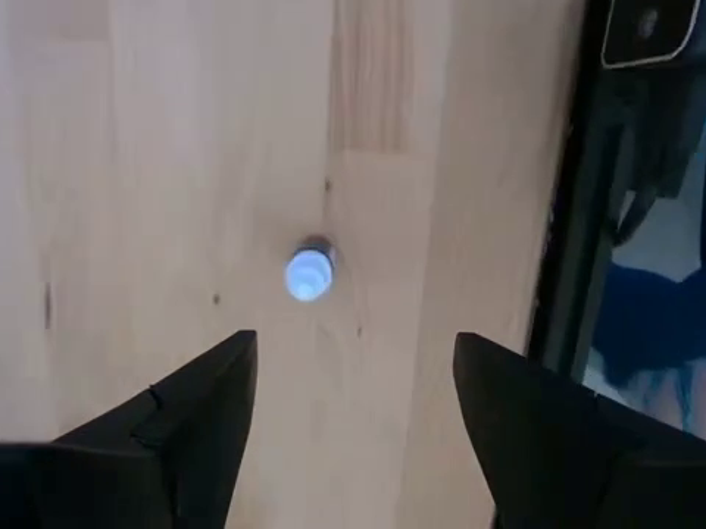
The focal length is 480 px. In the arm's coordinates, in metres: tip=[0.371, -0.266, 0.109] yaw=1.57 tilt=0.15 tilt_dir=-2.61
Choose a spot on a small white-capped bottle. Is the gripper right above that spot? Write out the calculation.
Small white-capped bottle: at (306, 275)
Where the gripper would land: (352, 259)
Error right in the picture ≈ -0.017 m
Error up in the picture ≈ 0.002 m
Picture right, in the arm's axes = (cos(yaw), sin(yaw)) = (cos(1.57), sin(1.57)) = (0.001, 1.000)
Picture up, in the arm's axes = (-sin(yaw), cos(yaw)) = (-1.000, 0.001)
Move = error right · picture right + error up · picture up = -0.017 · (0.001, 1.000) + 0.002 · (-1.000, 0.001) = (-0.002, -0.017) m
Target = tip + move = (0.371, -0.266) + (-0.002, -0.017) = (0.369, -0.283) m
Length of the move = √((-0.002)² + (-0.017)²) = 0.017 m
Lined up (within 0.02 m)? 0.017 < 0.02, so yes
